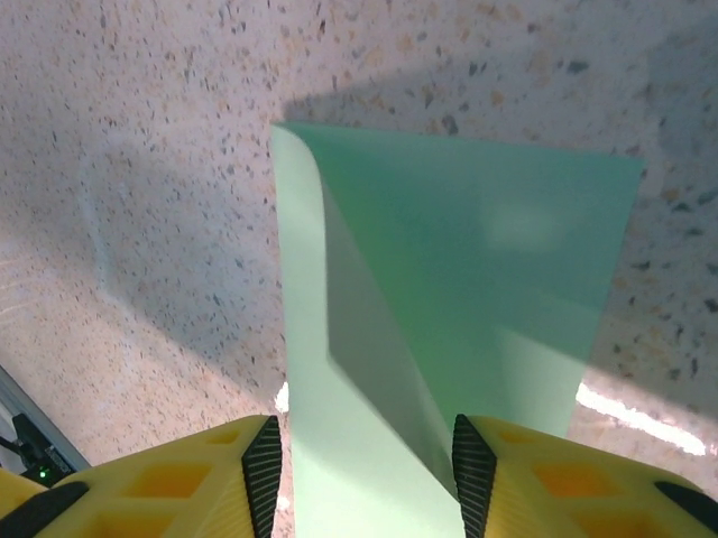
Which is at less depth: the paper at (482, 280) or the spot at pixel (53, 313)?
a) the spot at pixel (53, 313)
b) the paper at (482, 280)
b
Which is at less depth: the spot at pixel (221, 48) or the spot at pixel (527, 339)?
a) the spot at pixel (221, 48)
b) the spot at pixel (527, 339)
b
Which is at less depth: the spot at pixel (185, 314) or the spot at pixel (320, 117)?
a) the spot at pixel (185, 314)
b) the spot at pixel (320, 117)
b
Which is at less depth: the spot at pixel (195, 327) or the spot at pixel (329, 305)?
a) the spot at pixel (195, 327)
b) the spot at pixel (329, 305)
b
Please determine how far apart the spot at pixel (195, 327) and the paper at (482, 280) are.
a) 3.6 in
b) 1.4 in
c) 2.3 in
d) 5.6 in
d
